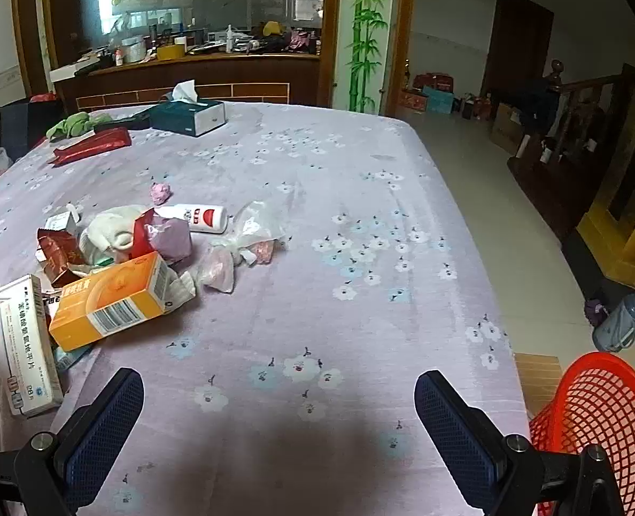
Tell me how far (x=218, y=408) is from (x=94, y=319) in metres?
0.11

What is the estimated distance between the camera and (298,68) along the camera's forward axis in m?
1.02

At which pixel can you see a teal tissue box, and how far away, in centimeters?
(188, 117), 54.2 centimeters

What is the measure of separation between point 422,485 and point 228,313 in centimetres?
20.6

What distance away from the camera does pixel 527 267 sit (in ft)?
5.29

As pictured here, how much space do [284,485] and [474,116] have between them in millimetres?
4789

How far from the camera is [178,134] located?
1.885 ft

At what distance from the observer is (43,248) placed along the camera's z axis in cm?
23.7

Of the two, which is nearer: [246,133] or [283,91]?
[246,133]

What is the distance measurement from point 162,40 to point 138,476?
4.661 ft

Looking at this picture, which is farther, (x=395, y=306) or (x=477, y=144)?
(x=477, y=144)

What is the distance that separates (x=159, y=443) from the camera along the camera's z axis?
17.6 cm

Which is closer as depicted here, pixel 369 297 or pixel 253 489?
pixel 253 489

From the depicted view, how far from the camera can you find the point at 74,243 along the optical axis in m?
0.26

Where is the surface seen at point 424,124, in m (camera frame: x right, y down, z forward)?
(1.207, -1.480, 3.295)

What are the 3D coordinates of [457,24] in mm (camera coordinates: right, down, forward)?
(2004, -3180, 3335)

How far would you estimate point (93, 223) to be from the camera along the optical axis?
0.812ft

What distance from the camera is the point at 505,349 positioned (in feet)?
0.86
